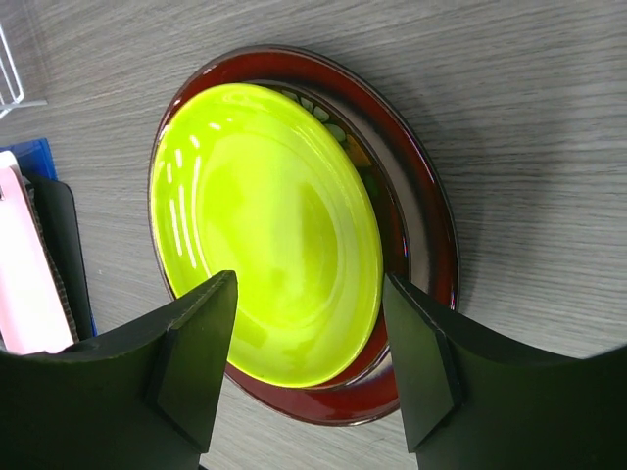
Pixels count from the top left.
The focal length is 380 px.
### Which object lies further away from the lens, the spot at pixel (304, 22) or the spot at pixel (99, 47)?
the spot at pixel (99, 47)

### Which one is less deep in the scene, the lime plate at (265, 225) or the spot at pixel (53, 133)?
the lime plate at (265, 225)

### the spot at pixel (587, 341) or the spot at pixel (90, 127) nearer to camera
the spot at pixel (587, 341)

### Give me the depth of the spot at pixel (477, 46).
0.143 meters

### How far off is the spot at pixel (50, 31) from whoever took this picture?
0.310 meters

### What is the direct line distance between the spot at pixel (50, 31) and the lime plate at (265, 225)?
0.280 meters

### How far is it from the spot at pixel (90, 127) over to the spot at pixel (53, 133)?
0.069 meters

